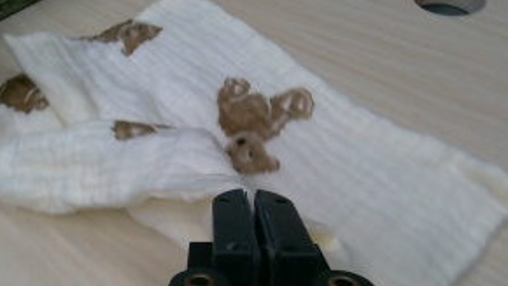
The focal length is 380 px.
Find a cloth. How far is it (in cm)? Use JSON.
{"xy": [184, 114], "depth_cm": 24.2}
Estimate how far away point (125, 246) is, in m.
0.19
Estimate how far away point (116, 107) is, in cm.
24.1
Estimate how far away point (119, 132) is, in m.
0.20
